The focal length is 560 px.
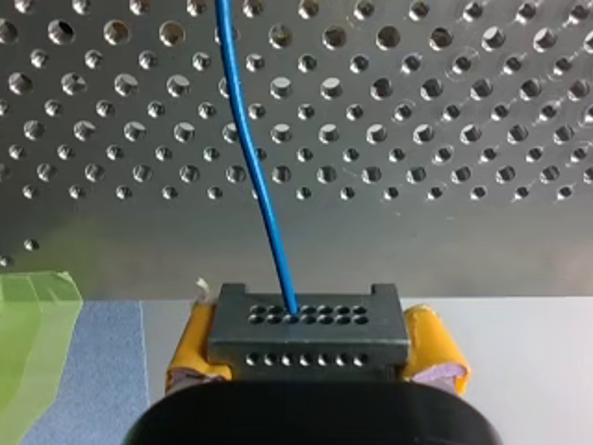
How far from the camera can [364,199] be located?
0.257 meters

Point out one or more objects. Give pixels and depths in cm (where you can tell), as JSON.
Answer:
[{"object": "black connector", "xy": [306, 321], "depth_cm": 12.2}, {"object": "blue cable", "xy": [256, 167]}]

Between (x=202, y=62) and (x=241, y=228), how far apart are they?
8.1cm

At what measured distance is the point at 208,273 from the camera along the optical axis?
0.283 metres

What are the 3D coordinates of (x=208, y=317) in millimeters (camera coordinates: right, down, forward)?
(-20, 22, 129)

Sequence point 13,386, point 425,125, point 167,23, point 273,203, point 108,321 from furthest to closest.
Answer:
point 108,321
point 13,386
point 273,203
point 425,125
point 167,23

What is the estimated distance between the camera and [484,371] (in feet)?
2.150

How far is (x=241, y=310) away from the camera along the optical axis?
12.4 centimetres

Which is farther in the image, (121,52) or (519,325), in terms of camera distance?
(519,325)

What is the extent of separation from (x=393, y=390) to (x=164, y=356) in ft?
1.378

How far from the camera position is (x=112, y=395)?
0.464 metres

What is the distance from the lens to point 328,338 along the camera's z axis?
0.116 meters

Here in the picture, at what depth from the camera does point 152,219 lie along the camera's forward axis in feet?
0.855

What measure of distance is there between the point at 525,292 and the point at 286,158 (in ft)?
0.501

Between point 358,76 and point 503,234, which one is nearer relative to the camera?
point 358,76

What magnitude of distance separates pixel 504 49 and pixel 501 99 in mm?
21

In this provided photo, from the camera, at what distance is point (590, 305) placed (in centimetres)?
63.1

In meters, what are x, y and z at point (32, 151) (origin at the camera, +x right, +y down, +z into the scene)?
(-0.110, -0.030, 0.238)
